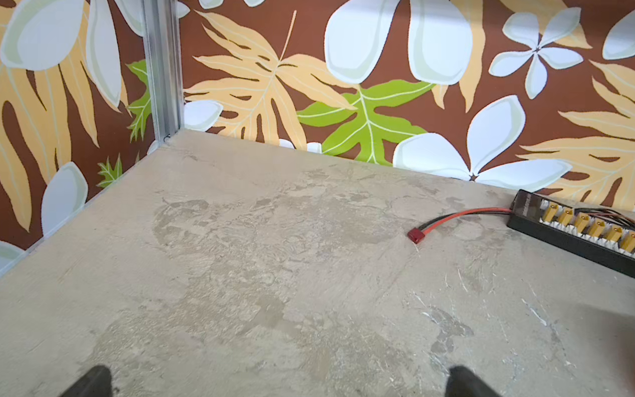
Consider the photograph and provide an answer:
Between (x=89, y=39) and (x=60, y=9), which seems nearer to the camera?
(x=60, y=9)

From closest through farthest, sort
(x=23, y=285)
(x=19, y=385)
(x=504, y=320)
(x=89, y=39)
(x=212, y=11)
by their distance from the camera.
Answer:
(x=19, y=385), (x=23, y=285), (x=504, y=320), (x=89, y=39), (x=212, y=11)

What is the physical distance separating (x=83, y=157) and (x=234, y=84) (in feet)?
0.760

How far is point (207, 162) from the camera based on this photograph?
0.428m

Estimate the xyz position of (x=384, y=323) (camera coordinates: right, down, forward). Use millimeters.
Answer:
(49, 90, 268)

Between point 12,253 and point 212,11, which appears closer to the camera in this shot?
point 12,253

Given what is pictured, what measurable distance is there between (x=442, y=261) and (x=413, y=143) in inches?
8.65

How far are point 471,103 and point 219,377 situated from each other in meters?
0.438

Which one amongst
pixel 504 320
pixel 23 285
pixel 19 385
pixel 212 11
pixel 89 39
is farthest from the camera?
pixel 212 11

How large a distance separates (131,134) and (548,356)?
515 mm

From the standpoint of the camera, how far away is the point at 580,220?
0.396m

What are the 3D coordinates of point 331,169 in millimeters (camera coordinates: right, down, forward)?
(16, -36, 459)

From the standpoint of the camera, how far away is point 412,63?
461 millimetres

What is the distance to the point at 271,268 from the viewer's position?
29.4cm

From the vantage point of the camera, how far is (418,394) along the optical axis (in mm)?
228

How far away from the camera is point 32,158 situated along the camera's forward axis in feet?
0.995

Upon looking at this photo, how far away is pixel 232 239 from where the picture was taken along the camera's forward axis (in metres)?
0.316

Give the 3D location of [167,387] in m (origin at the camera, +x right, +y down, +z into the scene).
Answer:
(-0.094, 0.110, 0.200)

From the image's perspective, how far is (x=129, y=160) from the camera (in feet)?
1.518

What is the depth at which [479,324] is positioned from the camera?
28.4 cm

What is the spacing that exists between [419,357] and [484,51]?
0.363 metres

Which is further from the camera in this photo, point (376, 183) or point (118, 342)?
point (376, 183)

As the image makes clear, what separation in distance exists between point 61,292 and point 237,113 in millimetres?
353
